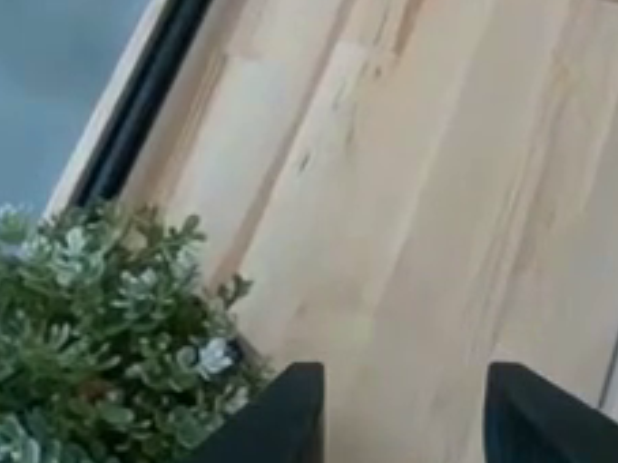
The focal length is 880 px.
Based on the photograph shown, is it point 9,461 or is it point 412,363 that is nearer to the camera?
point 9,461

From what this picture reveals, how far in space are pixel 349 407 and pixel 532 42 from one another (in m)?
0.249

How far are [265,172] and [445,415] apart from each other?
18.5 centimetres

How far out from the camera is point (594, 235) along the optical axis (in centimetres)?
48.9

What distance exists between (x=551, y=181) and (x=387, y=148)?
9.9cm

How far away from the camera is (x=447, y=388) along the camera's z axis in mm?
476

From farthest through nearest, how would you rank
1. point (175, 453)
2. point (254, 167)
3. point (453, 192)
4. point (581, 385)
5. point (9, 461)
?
point (254, 167) → point (453, 192) → point (581, 385) → point (175, 453) → point (9, 461)

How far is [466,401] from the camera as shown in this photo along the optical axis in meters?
0.471

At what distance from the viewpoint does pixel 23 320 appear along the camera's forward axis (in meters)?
0.300

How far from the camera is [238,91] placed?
574 millimetres

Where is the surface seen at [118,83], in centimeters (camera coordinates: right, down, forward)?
(-12.4, -9.7, 58.5)

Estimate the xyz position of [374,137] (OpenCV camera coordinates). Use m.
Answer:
(0.040, -0.057, 0.541)

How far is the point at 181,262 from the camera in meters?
0.333

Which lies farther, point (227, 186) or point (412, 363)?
point (227, 186)

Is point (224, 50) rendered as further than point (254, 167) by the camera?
Yes

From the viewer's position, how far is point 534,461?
8.5 centimetres

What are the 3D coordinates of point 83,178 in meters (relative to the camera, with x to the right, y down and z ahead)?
(-0.141, -0.033, 0.558)

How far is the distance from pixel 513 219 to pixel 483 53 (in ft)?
0.369

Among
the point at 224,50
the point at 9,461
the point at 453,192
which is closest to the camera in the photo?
the point at 9,461

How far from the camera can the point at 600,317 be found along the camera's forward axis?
0.471 m

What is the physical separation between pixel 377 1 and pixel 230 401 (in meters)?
0.340

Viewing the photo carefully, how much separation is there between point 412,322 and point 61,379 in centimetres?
24.0

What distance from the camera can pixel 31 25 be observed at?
1.754m
